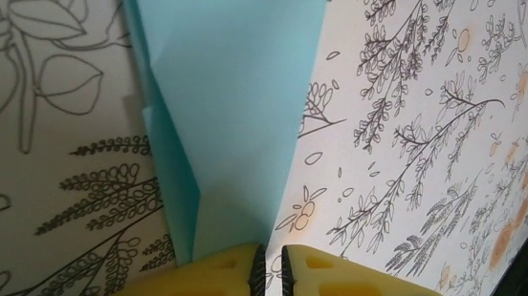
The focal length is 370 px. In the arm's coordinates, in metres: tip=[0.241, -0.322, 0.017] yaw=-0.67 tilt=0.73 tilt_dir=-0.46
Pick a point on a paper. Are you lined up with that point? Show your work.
Paper: pixel (233, 38)
Spot straight below the gripper: (264, 255)
Offset right in the image ≈ -0.008 m
Offset up in the image ≈ 0.056 m
Image right, in the arm's axes = (cos(yaw), sin(yaw)) = (cos(-0.67), sin(-0.67)) = (0.784, -0.621)
Image up, in the arm's axes = (-sin(yaw), cos(yaw)) = (0.621, 0.784)
Move = offset right × image right + offset up × image up = -0.008 × (0.784, -0.621) + 0.056 × (0.621, 0.784) = (0.029, 0.049) m
Target = tip + move = (0.241, -0.322) + (0.029, 0.049) = (0.270, -0.273) m
Distance to move = √(0.029² + 0.049²) = 0.057 m
Lined up (within 0.02 m)? 0.057 ≥ 0.02, so no
